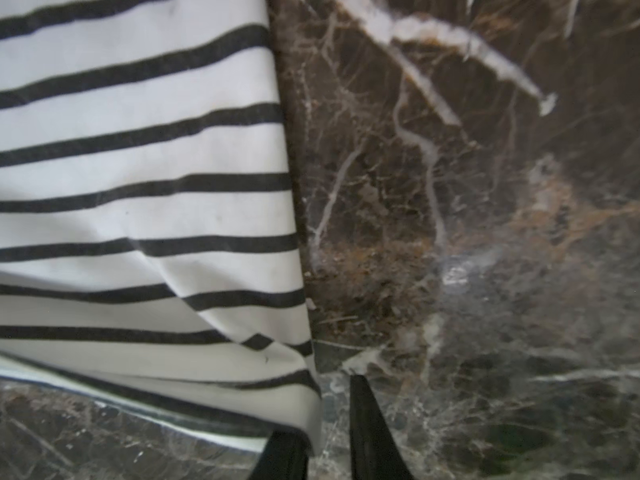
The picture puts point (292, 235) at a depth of 3.6 inches.
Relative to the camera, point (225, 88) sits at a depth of 3.1 inches.
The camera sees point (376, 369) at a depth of 4.2 inches.
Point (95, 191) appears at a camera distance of 3.8 inches.
